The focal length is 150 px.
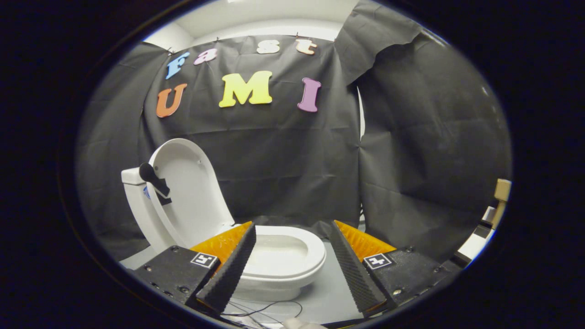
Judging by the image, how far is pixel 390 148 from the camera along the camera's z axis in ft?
2.127

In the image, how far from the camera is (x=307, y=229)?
1156 millimetres

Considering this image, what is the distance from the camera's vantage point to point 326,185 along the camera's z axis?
1.104m

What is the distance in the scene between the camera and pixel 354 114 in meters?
0.904

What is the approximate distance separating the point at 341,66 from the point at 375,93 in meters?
0.487

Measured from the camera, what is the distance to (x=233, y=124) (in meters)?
0.921

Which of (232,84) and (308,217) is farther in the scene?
(308,217)

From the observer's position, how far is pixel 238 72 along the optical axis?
0.825 metres

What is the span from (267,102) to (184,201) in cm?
85.6

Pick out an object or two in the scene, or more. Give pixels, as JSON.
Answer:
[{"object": "white tank", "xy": [133, 176]}, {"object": "pale floor", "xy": [329, 297]}, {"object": "dark flush handle", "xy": [152, 179]}, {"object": "toilet lid", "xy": [190, 191]}]

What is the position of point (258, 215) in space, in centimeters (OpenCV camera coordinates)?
(-31.6, 47.3, 114.2)

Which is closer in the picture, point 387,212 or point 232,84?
point 387,212

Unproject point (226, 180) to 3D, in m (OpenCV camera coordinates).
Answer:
(-0.534, 0.119, 1.027)

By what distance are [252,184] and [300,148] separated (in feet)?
1.548

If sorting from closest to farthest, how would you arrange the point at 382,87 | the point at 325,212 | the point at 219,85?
the point at 382,87 → the point at 219,85 → the point at 325,212

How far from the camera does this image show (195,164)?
482 millimetres

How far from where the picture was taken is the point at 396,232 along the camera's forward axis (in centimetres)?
53.5

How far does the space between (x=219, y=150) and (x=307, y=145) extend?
0.648 metres
